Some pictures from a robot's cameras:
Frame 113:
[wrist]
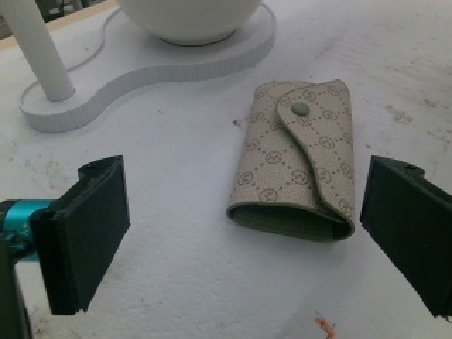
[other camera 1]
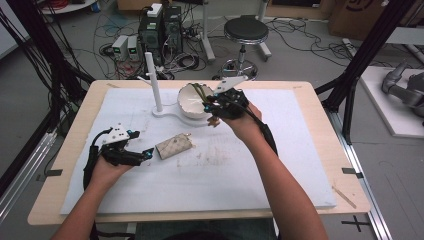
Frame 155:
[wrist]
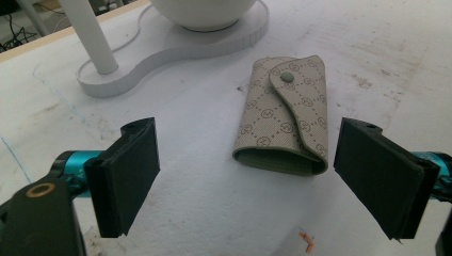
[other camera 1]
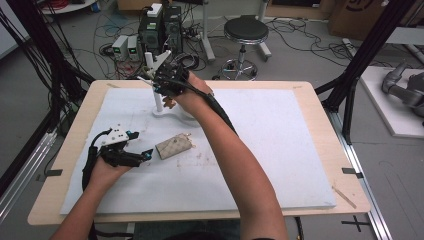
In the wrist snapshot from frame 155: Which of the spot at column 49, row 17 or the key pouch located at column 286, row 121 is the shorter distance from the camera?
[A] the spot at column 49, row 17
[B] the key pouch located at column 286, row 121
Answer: [B] the key pouch located at column 286, row 121
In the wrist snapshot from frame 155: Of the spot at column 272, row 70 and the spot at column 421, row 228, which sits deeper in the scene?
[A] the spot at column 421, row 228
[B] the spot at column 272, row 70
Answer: [B] the spot at column 272, row 70
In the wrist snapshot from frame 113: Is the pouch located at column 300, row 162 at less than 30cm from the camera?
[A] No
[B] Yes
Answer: [B] Yes
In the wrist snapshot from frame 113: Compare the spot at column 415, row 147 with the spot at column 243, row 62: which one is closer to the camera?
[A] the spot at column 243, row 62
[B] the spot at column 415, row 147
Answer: [B] the spot at column 415, row 147
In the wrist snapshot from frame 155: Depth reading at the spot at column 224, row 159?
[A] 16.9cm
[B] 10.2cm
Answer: [A] 16.9cm
